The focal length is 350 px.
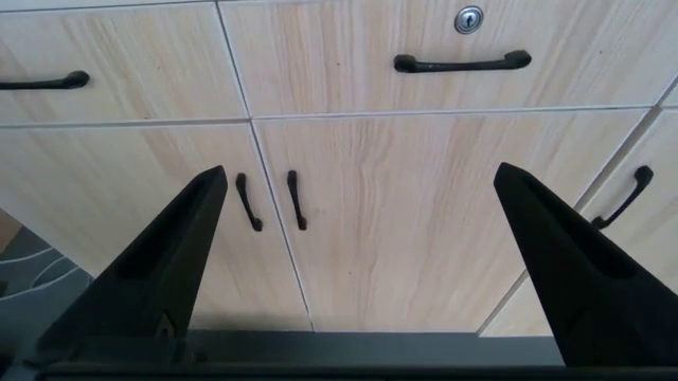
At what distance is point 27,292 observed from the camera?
47.88 inches

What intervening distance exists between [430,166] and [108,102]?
0.419 m

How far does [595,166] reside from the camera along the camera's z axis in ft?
1.696

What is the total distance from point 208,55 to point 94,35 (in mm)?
106

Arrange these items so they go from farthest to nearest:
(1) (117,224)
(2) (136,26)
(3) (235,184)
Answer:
(1) (117,224) → (3) (235,184) → (2) (136,26)

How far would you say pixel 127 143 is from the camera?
1.492ft

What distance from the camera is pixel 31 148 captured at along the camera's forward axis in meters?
0.466

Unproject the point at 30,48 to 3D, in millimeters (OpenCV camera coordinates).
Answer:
(-306, -143, 341)

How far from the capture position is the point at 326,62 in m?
0.358

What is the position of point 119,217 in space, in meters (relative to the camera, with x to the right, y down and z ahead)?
(-0.391, 0.047, 0.616)

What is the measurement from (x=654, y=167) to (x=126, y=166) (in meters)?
0.791

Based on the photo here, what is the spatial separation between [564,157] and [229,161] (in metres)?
0.480

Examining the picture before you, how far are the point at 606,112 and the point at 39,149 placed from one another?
2.454 ft

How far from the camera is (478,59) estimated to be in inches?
14.21

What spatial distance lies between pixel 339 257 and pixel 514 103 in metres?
0.461

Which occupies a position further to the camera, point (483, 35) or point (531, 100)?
point (531, 100)

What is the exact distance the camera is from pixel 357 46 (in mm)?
344

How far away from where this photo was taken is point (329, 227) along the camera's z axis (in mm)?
637

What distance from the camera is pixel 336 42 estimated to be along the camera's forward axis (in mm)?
340

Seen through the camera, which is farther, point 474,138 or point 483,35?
point 474,138

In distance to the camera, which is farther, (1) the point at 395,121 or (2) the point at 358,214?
(2) the point at 358,214

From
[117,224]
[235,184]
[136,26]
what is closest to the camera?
[136,26]

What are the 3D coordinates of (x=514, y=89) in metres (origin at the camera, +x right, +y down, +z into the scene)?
(0.203, -0.117, 0.393)
